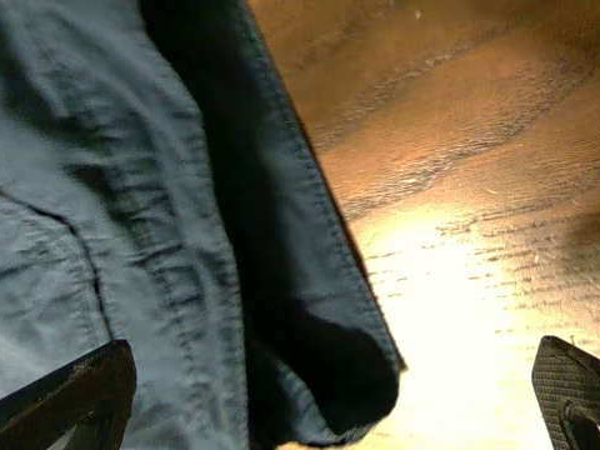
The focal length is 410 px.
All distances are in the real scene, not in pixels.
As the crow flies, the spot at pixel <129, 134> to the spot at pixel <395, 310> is 123 mm.
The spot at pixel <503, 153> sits 106 mm from the camera.
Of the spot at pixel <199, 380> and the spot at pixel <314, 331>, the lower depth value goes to the spot at pixel <314, 331>.
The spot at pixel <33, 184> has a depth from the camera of 192 mm.
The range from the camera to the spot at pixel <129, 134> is 166 mm.
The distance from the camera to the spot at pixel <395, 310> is 141 mm.
